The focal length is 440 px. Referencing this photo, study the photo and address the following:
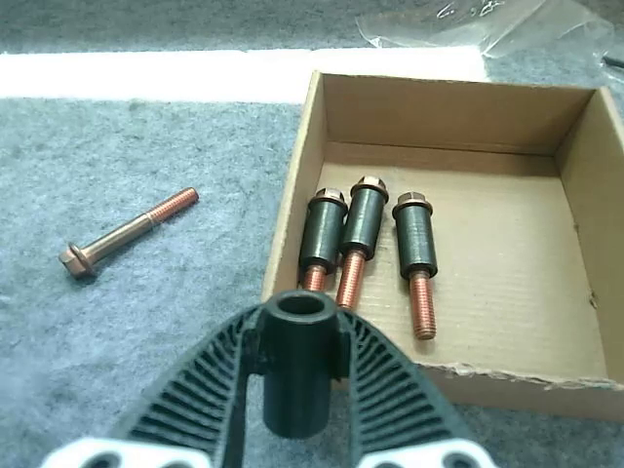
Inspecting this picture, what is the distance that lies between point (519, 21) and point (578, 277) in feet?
0.653

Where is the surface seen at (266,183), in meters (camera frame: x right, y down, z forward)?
(-0.033, -0.030, 0.258)

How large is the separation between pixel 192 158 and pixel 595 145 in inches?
8.75

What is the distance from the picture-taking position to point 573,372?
0.191 m

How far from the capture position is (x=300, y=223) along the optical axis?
0.210m

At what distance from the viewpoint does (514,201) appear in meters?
0.246

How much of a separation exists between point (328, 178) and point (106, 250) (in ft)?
0.408

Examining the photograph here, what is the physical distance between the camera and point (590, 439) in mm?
176

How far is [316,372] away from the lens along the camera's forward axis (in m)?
0.116

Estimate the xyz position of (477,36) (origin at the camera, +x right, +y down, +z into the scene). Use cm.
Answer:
(11.8, -15.1, 33.7)

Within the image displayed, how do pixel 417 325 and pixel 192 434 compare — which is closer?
pixel 192 434

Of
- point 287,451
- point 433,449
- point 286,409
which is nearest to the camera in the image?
point 433,449

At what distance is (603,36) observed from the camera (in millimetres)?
337

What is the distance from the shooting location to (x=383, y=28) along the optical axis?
1.146 feet

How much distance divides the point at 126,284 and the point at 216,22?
0.787ft

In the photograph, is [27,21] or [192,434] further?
[27,21]

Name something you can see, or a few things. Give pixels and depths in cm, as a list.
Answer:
- upright black sleeve (295, 370): 11.4 cm
- cardboard box (292, 195): 18.6 cm
- loose bolt (127, 235): 22.9 cm

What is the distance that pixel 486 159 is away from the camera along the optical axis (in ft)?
0.867
